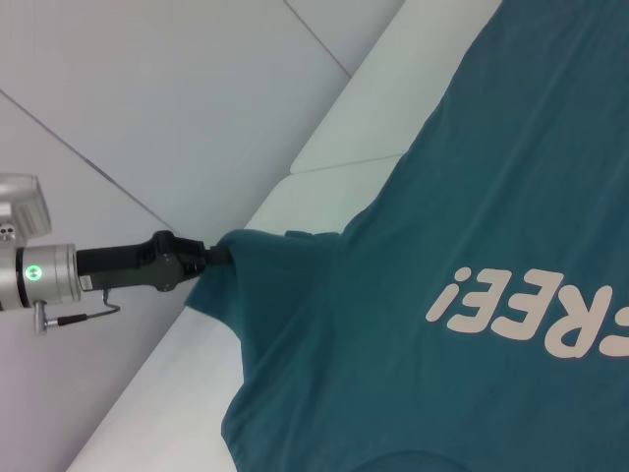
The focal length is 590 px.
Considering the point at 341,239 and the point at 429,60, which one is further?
the point at 429,60

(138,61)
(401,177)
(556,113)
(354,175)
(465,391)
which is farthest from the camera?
(138,61)

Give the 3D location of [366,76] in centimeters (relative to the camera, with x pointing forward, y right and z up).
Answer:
(93.0, 7.1, 25.4)

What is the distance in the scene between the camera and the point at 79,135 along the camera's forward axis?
81.0 centimetres

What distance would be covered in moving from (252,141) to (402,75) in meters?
0.254

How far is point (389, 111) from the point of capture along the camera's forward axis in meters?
0.769

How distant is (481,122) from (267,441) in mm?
352

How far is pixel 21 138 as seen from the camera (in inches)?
30.58

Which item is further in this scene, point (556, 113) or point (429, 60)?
point (429, 60)

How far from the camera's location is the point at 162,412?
0.687 metres

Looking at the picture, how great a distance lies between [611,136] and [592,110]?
4.4 cm

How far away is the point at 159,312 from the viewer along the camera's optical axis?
0.879 meters

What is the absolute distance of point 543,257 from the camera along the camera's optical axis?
0.406 m

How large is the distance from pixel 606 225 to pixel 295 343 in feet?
0.949

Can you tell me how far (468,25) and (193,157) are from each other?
16.71 inches

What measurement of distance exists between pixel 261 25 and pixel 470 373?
2.269 ft

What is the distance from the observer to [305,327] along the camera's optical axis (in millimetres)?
561

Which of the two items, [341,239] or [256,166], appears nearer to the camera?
[341,239]

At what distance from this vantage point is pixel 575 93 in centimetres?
49.8

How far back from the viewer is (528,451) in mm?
321

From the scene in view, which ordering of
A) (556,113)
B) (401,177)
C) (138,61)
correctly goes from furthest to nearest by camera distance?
(138,61)
(401,177)
(556,113)

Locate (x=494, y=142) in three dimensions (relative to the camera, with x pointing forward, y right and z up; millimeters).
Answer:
(538, 157, 87)

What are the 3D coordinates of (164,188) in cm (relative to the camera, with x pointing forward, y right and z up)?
(87.1, -22.7, 7.4)
